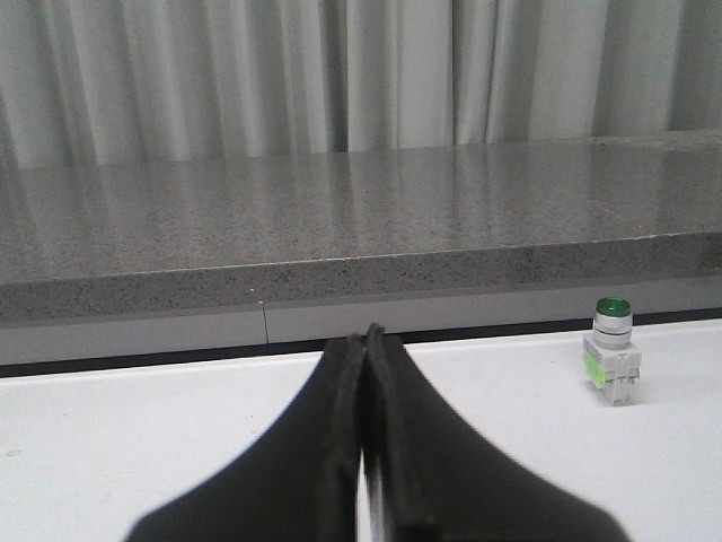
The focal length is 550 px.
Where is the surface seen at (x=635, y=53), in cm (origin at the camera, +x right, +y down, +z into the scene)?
(56.0, -39.3, 114.2)

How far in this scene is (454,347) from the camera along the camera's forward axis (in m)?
0.54

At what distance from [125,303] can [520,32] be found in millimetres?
894

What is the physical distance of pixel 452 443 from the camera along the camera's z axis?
7.6 centimetres

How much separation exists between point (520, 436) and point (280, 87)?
2.807 feet

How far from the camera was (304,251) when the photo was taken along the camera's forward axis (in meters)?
0.54

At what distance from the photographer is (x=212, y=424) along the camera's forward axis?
1.471 feet

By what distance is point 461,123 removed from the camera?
3.653ft

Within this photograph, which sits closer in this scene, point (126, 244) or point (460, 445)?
point (460, 445)

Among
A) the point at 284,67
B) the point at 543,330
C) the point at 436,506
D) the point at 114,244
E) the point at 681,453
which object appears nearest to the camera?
the point at 436,506

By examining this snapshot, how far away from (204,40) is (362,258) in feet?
2.37

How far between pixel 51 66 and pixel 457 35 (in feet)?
2.53

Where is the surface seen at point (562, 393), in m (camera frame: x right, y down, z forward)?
(0.164, 0.121, 0.456)

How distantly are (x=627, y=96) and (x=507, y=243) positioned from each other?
827 millimetres

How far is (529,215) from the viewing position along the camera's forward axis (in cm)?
61.1

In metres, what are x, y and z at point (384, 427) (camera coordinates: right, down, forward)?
(0.003, 0.028, 0.087)

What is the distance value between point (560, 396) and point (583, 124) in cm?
83.3

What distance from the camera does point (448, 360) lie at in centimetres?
51.8

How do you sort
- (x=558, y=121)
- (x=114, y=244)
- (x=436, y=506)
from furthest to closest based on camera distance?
1. (x=558, y=121)
2. (x=114, y=244)
3. (x=436, y=506)

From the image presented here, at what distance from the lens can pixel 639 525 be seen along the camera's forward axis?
0.33 meters

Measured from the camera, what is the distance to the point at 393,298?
0.54m

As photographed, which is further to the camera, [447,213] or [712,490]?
[447,213]

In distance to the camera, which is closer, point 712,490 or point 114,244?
point 712,490
